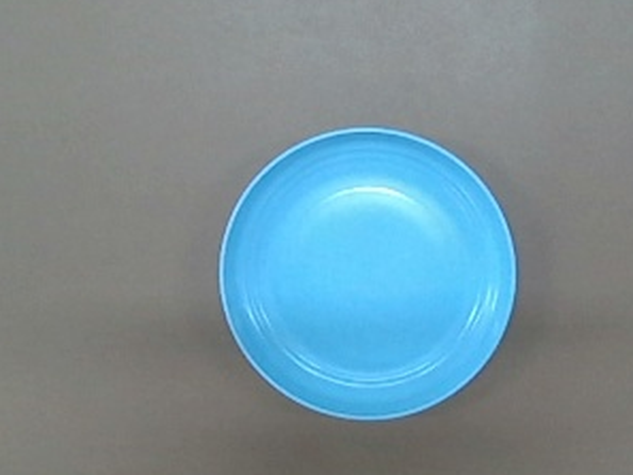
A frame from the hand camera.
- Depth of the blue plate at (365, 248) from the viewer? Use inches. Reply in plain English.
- The distance from the camera to the blue plate at (365, 248) is 22 in.
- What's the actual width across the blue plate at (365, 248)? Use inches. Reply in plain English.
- The span of the blue plate at (365, 248) from edge to edge is 8 in.
